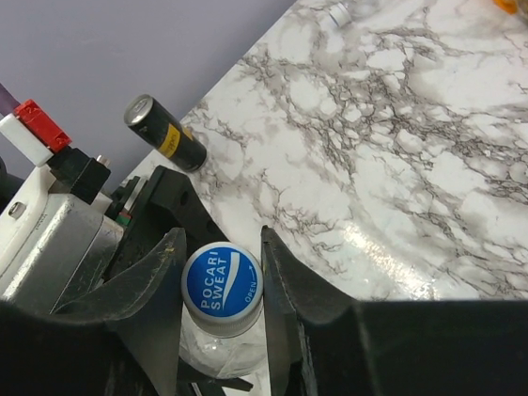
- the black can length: 150 millimetres
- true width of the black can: 52 millimetres
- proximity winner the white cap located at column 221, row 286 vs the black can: the white cap
